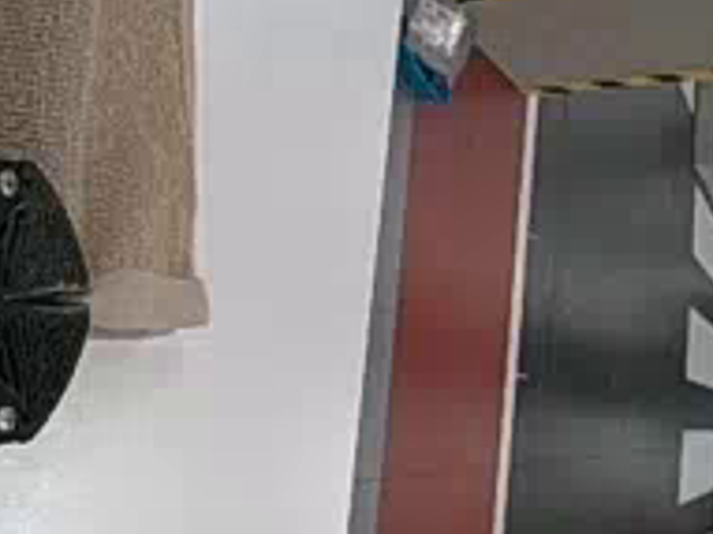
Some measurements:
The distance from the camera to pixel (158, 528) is 11 in.
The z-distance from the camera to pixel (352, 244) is 16 in.
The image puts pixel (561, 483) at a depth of 135 in.
